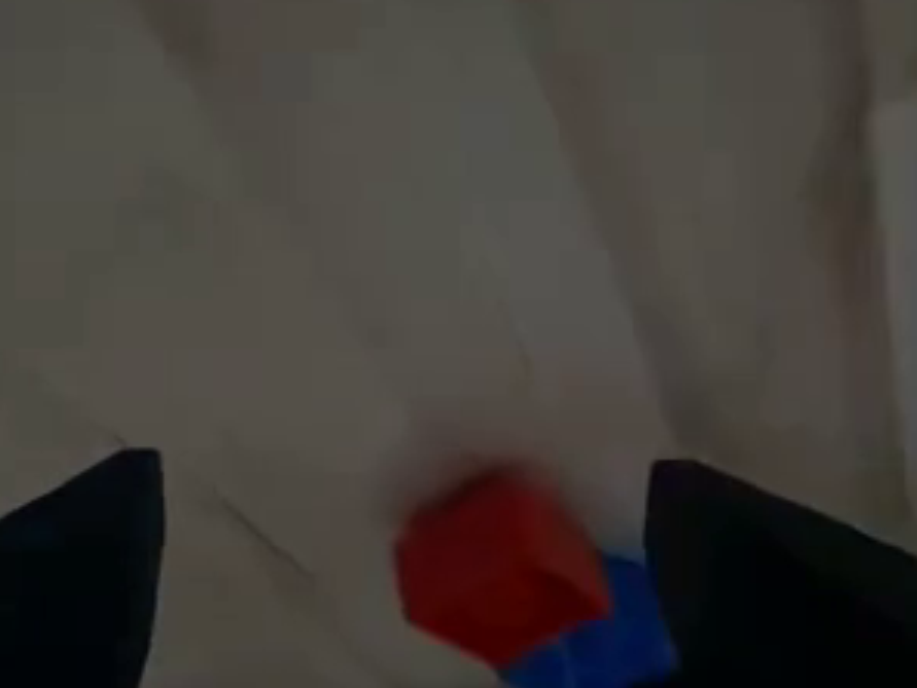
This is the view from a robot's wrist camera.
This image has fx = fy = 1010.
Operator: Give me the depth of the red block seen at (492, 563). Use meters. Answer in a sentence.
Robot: The z-distance from the camera to the red block seen at (492, 563) is 0.202 meters.
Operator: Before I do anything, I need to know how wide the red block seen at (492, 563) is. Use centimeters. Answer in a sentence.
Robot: To grasp the red block seen at (492, 563), the gripper must open about 4.1 centimeters.
